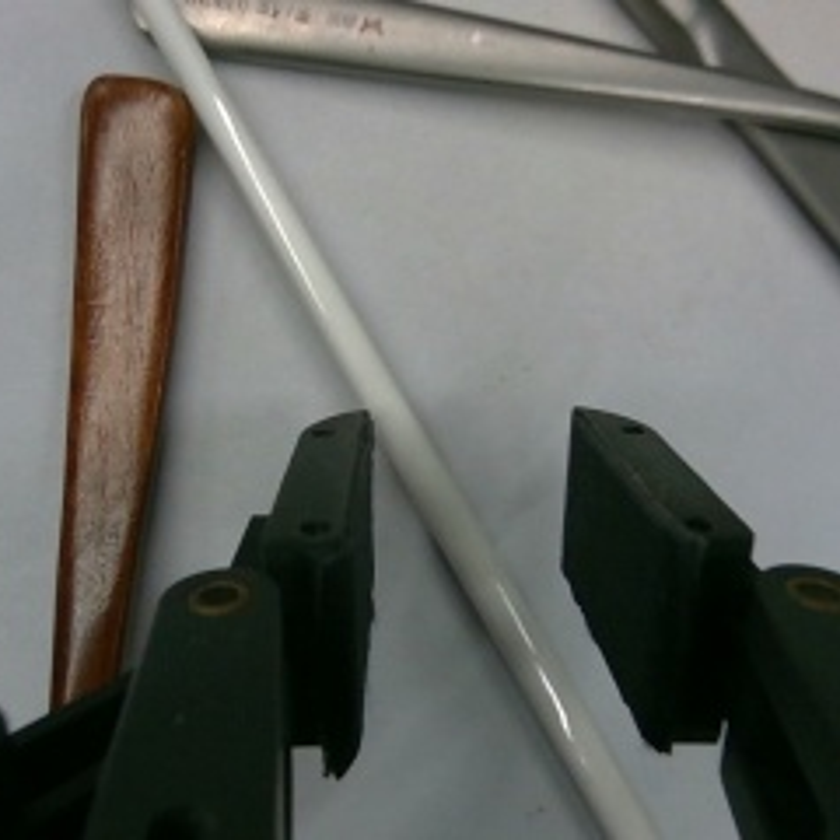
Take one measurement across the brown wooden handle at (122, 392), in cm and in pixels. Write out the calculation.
True size ≈ 1.3 cm
Endpoints: (70, 390), (161, 395)
Size in the image = √((161 - 70)² + (395 - 390)²) = 91 px
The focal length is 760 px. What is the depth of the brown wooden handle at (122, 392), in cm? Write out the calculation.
Distance = focal length · true size / size in the image = 760 · 1.3 / 91 = 10.9 cm
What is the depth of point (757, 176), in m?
0.128
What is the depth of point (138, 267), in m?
0.111
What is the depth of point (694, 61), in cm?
12.2
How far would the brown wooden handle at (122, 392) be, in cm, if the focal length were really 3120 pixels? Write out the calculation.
Distance = focal length · true size / size in the image = 3120 · 1.3 / 91 = 44.6 cm
